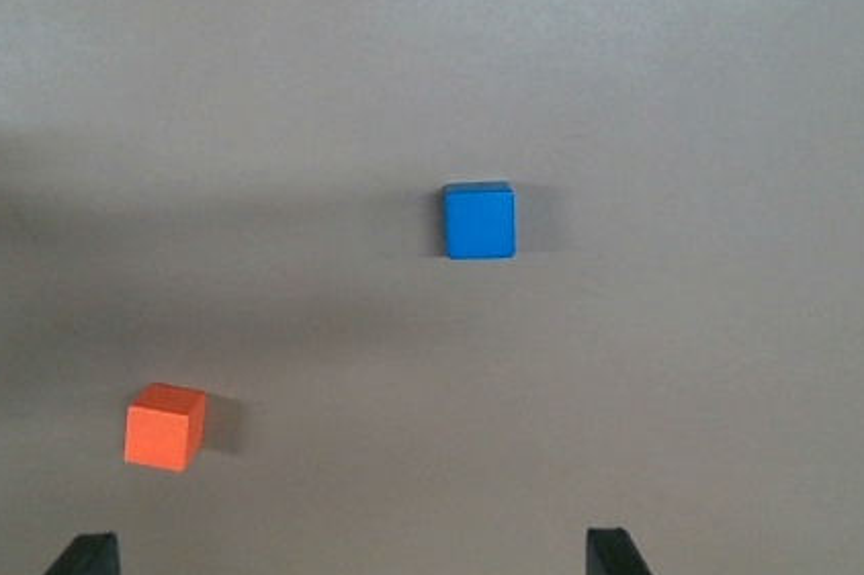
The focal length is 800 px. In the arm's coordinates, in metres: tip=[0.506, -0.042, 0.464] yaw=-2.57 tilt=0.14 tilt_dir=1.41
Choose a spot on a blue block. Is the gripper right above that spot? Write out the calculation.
Blue block: pixel (480, 209)
Going straight down, the gripper lands at: (442, 200)
Offset right in the image ≈ 0.029 m
Offset up in the image ≈ 0.000 m
Image right, in the arm's axes = (cos(yaw), sin(yaw)) = (cos(-2.57), sin(-2.57)) = (-0.841, -0.541)
Image up, in the arm's axes = (-sin(yaw), cos(yaw)) = (0.541, -0.841)
Move = offset right × image right + offset up × image up = 0.029 × (-0.841, -0.541) + 0.000 × (0.541, -0.841) = (-0.024, -0.016) m
Target = tip + move = (0.506, -0.042) + (-0.024, -0.016) = (0.482, -0.058) m
Distance to move = √((-0.024)² + (-0.016)²) = 0.029 m
Lined up (within 0.02 m)? 0.029 ≥ 0.02, so no
